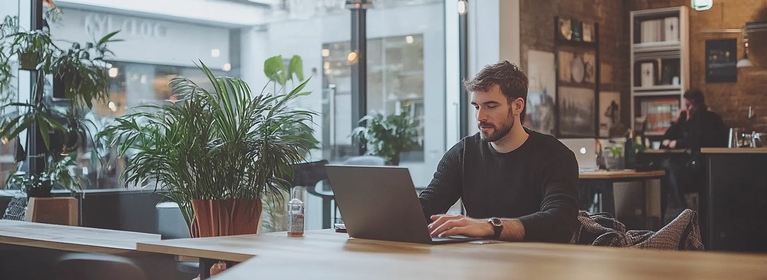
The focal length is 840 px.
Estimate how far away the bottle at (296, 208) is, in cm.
277.5
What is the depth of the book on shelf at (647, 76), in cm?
889.1
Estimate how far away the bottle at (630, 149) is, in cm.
745.7
